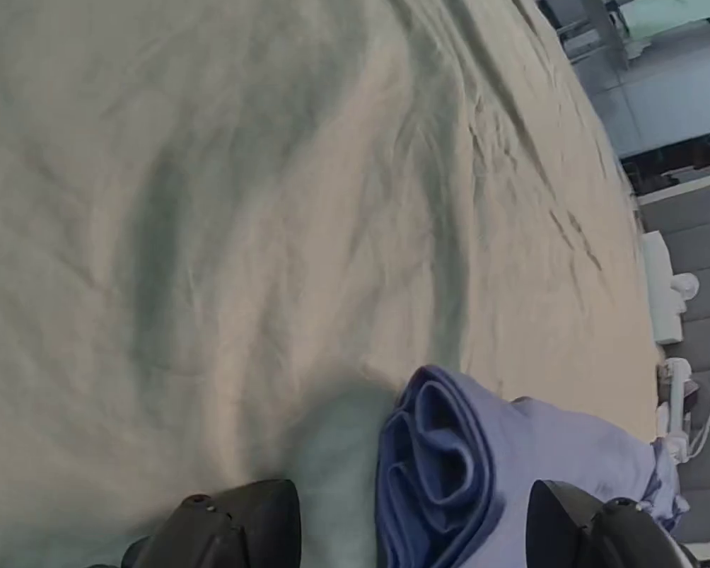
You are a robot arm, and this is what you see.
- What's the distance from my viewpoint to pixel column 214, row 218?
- 0.106 m from the camera.
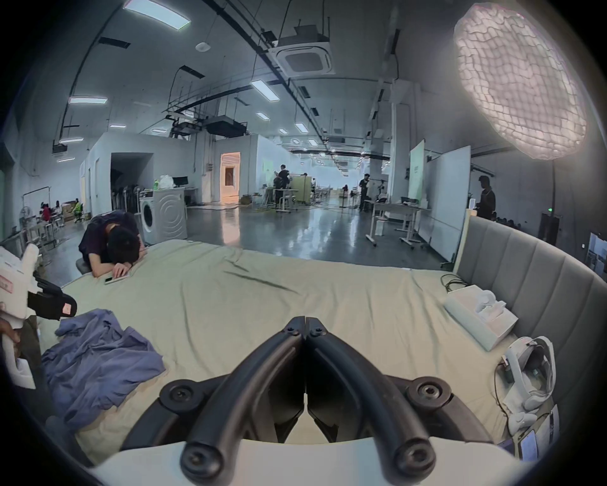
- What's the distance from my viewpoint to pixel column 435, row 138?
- 4.252 m from the camera.
